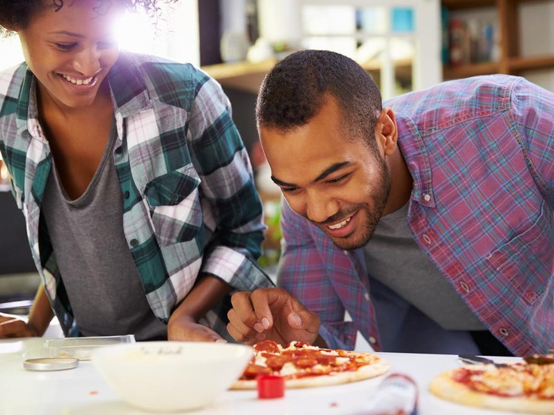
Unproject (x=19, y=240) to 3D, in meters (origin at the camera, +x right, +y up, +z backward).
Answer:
(-0.87, -0.11, -2.48)

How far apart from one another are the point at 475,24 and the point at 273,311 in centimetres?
329

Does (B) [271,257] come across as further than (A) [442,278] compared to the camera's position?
Yes

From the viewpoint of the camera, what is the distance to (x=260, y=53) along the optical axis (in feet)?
11.1

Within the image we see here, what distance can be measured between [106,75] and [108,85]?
0.07 ft

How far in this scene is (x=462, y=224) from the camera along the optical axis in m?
1.49

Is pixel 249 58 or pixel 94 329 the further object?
pixel 249 58

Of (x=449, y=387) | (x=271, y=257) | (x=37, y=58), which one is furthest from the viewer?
(x=271, y=257)

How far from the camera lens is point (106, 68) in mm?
1374

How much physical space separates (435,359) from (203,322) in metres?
0.61

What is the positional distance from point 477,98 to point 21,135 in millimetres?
941

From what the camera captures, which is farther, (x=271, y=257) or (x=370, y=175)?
(x=271, y=257)

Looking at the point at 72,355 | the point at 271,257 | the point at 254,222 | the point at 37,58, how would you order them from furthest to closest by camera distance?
the point at 271,257, the point at 254,222, the point at 37,58, the point at 72,355

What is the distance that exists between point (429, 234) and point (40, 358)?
79cm

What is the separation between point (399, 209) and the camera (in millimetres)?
1570

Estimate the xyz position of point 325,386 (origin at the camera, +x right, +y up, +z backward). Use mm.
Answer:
(57, -212, -869)

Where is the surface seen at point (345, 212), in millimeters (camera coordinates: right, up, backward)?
(125, -8, -1342)

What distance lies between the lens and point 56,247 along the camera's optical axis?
1.52 metres

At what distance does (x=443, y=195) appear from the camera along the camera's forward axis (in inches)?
59.2

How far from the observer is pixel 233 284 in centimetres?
150

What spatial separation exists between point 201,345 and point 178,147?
730 millimetres

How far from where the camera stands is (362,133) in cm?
136

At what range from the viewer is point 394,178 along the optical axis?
153 centimetres
